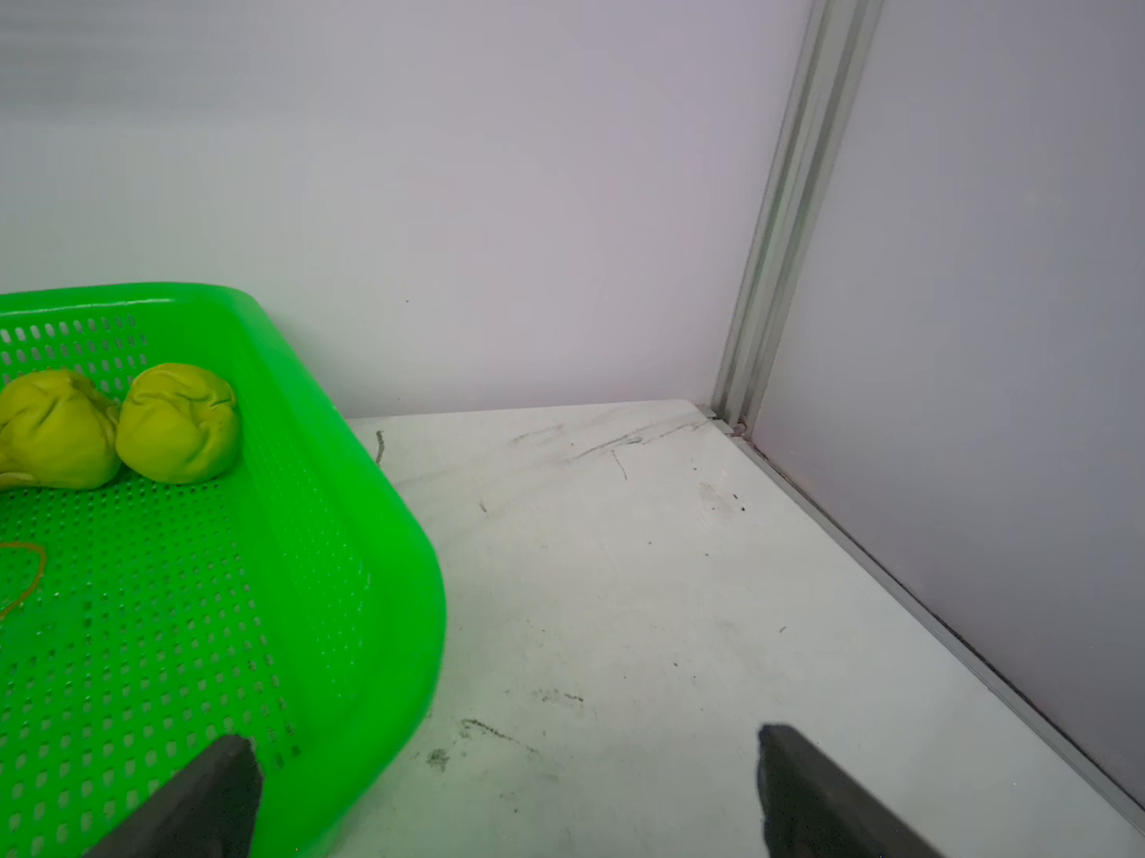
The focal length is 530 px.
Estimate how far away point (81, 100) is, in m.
0.315
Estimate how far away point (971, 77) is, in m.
0.298
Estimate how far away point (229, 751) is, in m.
0.088
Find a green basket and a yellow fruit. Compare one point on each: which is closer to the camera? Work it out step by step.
Green basket: pixel (234, 604), depth ≈ 25.8 cm
Yellow fruit: pixel (176, 432), depth ≈ 29.6 cm
Compare the depths: 25.8 < 29.6
Closer to the camera: green basket
